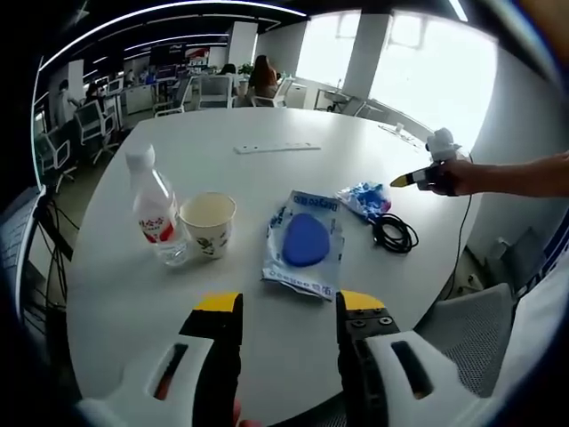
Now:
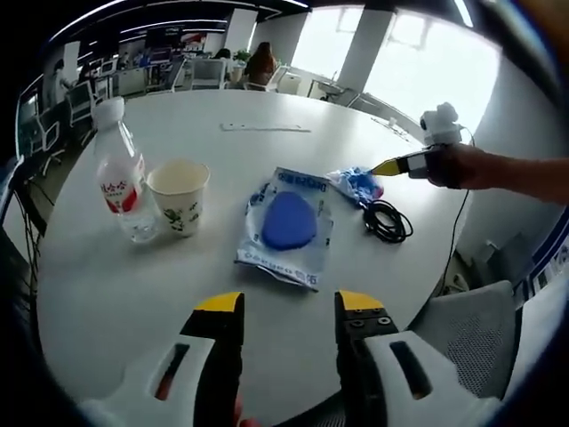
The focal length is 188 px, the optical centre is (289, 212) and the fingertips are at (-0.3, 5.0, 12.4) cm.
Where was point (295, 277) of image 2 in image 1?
[312, 290]
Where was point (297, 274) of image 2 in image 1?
[314, 287]
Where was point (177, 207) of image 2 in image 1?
[209, 236]
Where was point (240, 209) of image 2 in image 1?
[261, 232]
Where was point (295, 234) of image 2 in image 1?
[311, 252]
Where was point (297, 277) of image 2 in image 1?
[314, 290]
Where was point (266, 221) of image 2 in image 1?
[285, 242]
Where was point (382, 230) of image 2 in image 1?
[389, 243]
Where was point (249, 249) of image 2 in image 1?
[273, 268]
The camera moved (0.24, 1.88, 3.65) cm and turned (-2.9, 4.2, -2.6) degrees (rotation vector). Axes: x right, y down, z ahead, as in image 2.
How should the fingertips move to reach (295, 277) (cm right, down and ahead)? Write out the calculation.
Match in image 1: (312, 290)
Lens distortion: small
With the camera's turn undone = (312, 290) rotated by (2.9, -4.2, 2.6) degrees = (295, 279)
Parallax in y = 279 − 277 = 2 px, too small to triangulate
Estimated depth ≈ 19.6 cm
Right of the camera ≈ 0.6 cm
Down from the camera ≈ 7.2 cm
From the fingertips = (right, down, depth) − fingertips = (0.6, 7.2, 19.6) − (-0.3, 5.0, 12.4) = (0.9, 2.2, 7.2) cm
Would closing now pinch that exact spot? no
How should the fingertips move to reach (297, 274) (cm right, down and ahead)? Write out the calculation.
Match in image 1: (314, 287)
Lens distortion: small
With the camera's turn undone = (314, 287) rotated by (2.9, -4.2, 2.6) degrees = (297, 276)
Parallax in y = 276 − 274 = 2 px, too small to triangulate
Estimated depth ≈ 20.4 cm
Right of the camera ≈ 0.9 cm
Down from the camera ≈ 7.1 cm
From the fingertips = (right, down, depth) − fingertips = (0.9, 7.1, 20.4) − (-0.3, 5.0, 12.4) = (1.2, 2.1, 8.0) cm
Would closing now pinch that exact spot? no
